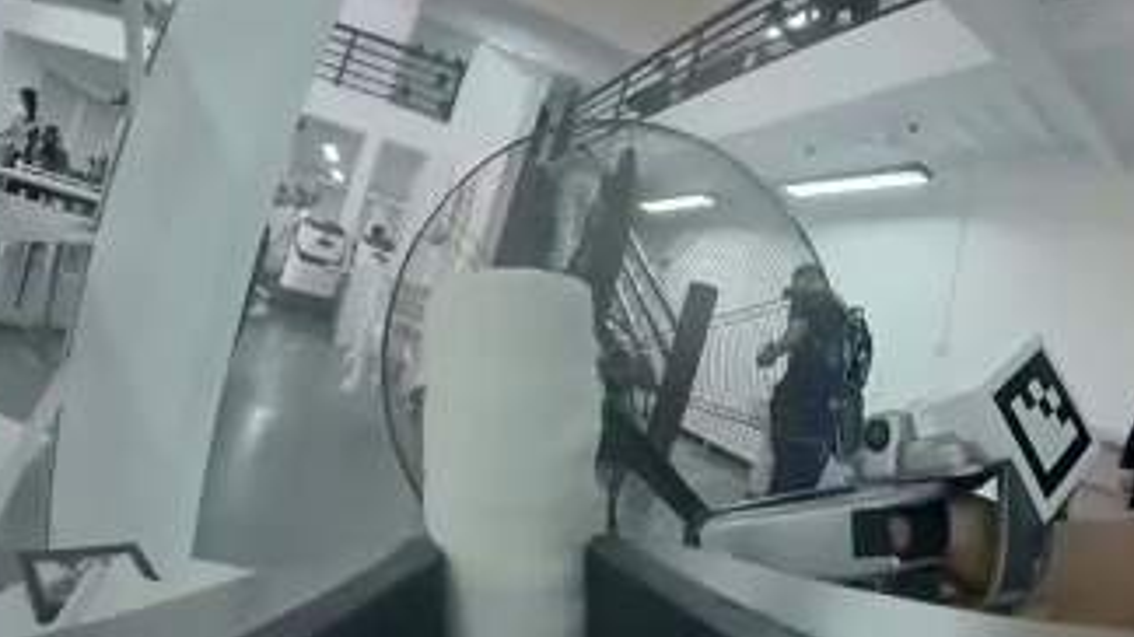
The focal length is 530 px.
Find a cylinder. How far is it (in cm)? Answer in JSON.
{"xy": [519, 425], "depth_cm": 10.2}
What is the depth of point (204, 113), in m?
0.75
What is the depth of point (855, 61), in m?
2.54
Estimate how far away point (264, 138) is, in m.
0.79
